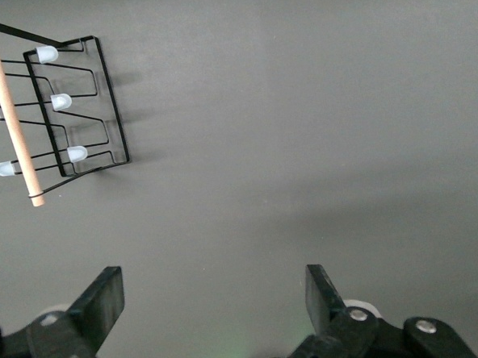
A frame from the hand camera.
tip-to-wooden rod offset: 26.3 centimeters left, 4.3 centimeters up and 24.8 centimeters forward
